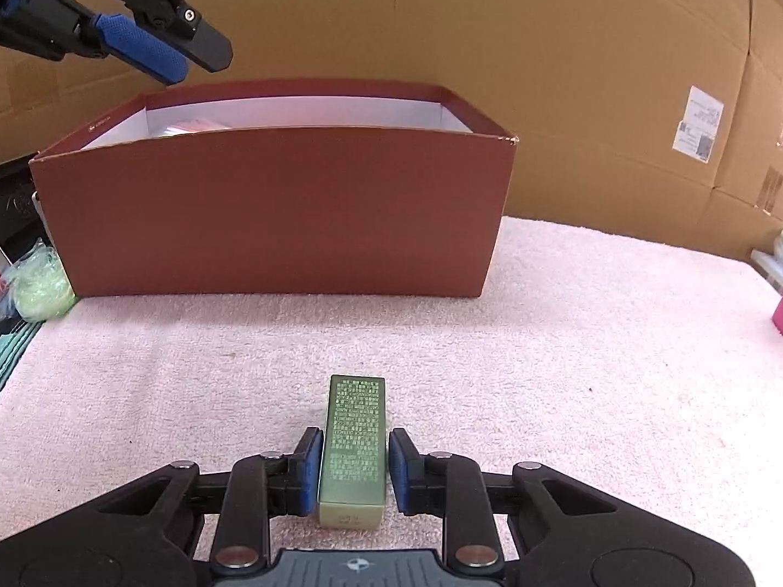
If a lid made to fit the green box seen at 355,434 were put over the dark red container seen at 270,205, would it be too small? yes
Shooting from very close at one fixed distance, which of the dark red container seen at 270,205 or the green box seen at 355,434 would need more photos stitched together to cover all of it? the dark red container
